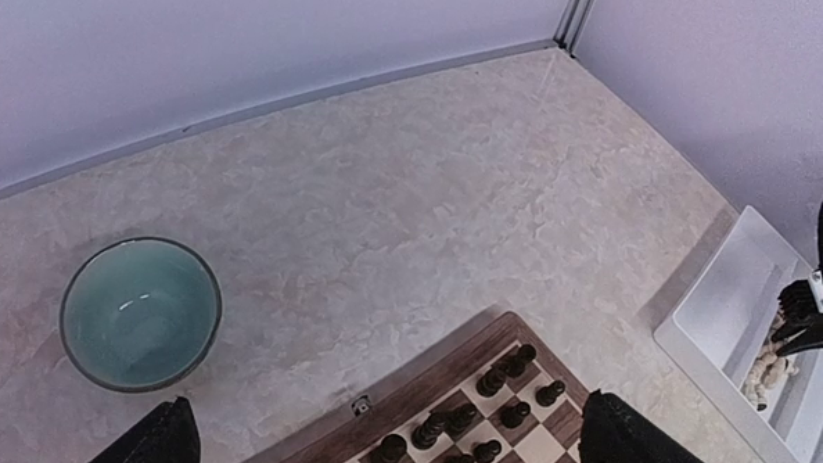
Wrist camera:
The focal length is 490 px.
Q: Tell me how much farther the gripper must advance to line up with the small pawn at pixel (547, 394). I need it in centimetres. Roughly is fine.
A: Approximately 16 centimetres.
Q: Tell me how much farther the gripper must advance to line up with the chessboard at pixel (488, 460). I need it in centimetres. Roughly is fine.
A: Approximately 12 centimetres.
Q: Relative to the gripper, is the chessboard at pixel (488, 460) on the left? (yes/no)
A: No.
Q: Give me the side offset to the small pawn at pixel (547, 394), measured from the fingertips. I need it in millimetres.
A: 121 millimetres right.
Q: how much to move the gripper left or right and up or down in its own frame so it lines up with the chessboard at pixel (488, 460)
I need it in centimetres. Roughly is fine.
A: 7 centimetres right; 21 centimetres down.
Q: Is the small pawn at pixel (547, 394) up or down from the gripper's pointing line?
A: Down.
